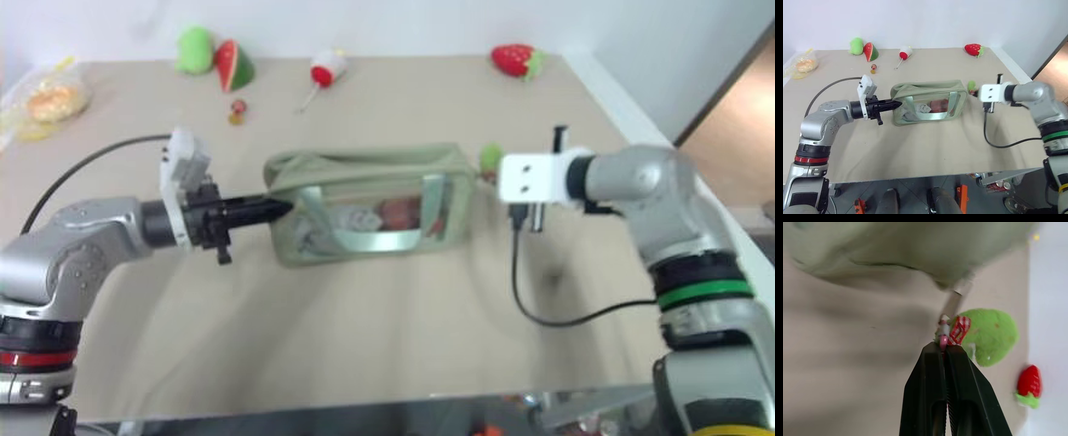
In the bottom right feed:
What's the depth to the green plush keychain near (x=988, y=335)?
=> 117 millimetres
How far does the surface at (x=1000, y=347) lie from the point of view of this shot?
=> 122 millimetres
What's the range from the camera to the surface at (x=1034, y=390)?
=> 436 millimetres
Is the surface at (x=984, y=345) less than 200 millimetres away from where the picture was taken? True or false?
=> true
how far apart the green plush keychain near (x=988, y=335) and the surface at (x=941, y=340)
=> 45 millimetres
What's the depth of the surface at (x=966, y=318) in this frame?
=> 101 millimetres
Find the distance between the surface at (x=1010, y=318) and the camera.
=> 117 millimetres
